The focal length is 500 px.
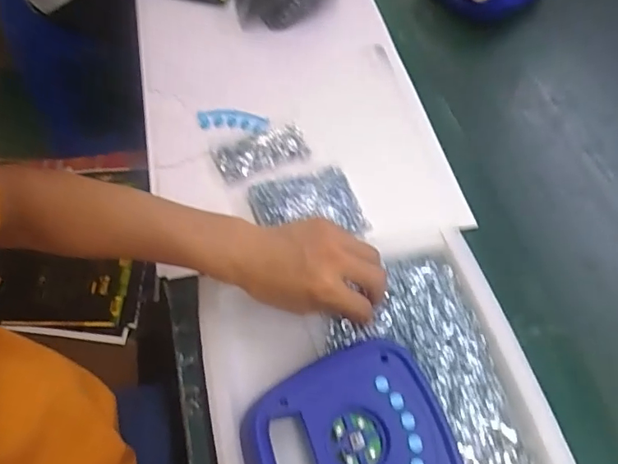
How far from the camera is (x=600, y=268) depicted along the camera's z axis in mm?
621

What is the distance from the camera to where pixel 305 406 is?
1.465 feet

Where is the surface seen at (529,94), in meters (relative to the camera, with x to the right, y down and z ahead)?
(0.323, -0.203, 0.771)

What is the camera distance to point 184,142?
2.203 ft

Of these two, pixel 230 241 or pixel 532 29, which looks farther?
pixel 532 29

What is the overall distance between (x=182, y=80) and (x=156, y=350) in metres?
0.501

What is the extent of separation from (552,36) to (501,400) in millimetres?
580

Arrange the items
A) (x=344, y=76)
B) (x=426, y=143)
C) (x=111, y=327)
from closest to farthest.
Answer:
(x=426, y=143), (x=344, y=76), (x=111, y=327)

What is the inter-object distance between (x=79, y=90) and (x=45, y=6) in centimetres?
50.7

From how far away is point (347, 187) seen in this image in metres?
0.608

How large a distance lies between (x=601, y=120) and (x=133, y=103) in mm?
1218

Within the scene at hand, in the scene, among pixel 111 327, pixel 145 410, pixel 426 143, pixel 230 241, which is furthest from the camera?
pixel 111 327

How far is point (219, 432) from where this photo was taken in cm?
45.7

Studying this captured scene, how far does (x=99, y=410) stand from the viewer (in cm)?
48.5

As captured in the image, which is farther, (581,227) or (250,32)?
(250,32)

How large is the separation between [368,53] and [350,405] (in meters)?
0.554

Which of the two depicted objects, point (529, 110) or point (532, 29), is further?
point (532, 29)

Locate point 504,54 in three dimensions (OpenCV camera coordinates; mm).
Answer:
(307, -280, 825)

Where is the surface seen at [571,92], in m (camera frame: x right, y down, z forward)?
(0.397, -0.212, 0.802)

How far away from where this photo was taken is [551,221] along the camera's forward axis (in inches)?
25.62

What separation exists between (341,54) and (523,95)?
0.277 metres

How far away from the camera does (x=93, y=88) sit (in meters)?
1.491

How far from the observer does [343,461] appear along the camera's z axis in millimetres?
432
